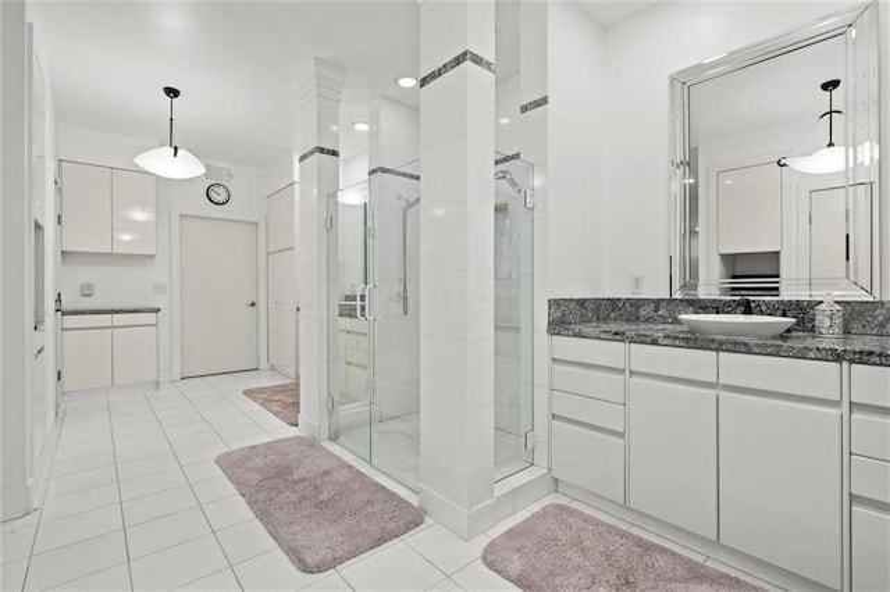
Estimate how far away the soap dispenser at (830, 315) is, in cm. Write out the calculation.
Edge pixels: (829, 292), (828, 338)
True size ≈ 19.0 cm
Apparent size = √((829 - 828)² + (338 - 292)²) = 46 px
Focal length ≈ 430 px
Distance = focal length × true size / apparent size = 430 × 19.0 / 46 = 177.6 cm
